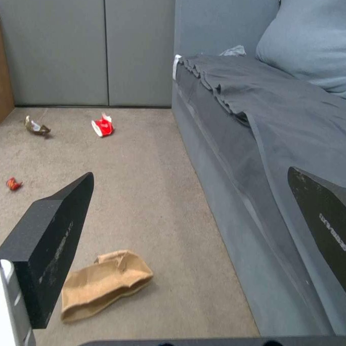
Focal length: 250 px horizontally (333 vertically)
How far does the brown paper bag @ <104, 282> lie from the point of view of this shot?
0.590 m
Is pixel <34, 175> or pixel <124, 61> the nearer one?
pixel <34, 175>
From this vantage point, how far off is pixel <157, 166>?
1.039 m
